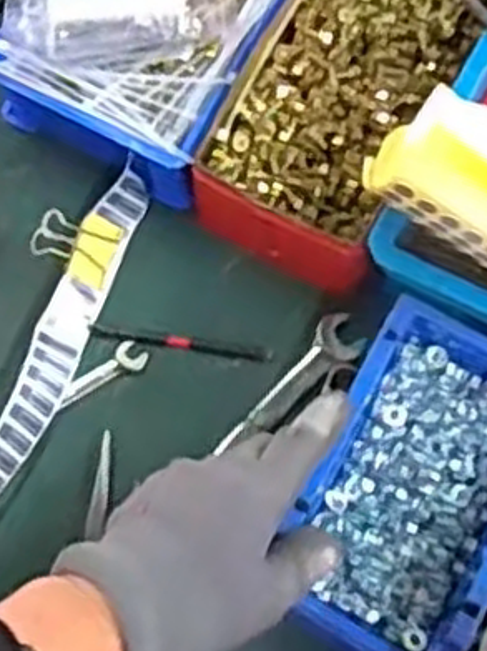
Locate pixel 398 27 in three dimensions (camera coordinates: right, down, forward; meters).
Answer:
(0.096, -0.183, 0.634)

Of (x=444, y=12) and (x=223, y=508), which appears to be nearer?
(x=223, y=508)

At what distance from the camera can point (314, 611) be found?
0.54 m

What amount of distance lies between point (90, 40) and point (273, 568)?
0.31 m

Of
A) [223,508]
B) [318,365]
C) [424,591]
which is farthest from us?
[318,365]

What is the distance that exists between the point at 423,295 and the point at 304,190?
100 millimetres

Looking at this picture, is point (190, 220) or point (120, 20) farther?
point (190, 220)

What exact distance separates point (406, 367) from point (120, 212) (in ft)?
0.63

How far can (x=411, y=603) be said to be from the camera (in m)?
0.55

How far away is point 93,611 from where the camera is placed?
443 mm

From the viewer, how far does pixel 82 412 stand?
60.1 centimetres

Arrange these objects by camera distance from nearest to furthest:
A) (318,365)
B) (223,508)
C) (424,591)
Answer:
(223,508), (424,591), (318,365)

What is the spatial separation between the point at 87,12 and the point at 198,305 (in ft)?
0.60

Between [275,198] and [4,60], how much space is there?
181 mm

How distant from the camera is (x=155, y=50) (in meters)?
0.61

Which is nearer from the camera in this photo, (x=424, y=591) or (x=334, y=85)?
(x=424, y=591)

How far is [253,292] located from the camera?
635mm

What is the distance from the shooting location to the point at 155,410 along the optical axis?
0.60 m

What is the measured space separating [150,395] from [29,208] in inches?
5.59

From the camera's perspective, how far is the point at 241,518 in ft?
1.55

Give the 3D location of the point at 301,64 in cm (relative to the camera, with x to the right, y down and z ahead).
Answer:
(3.6, -16.0, 63.1)

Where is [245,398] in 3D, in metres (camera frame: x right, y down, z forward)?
(0.001, 0.040, 0.607)

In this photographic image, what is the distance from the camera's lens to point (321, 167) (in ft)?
2.02
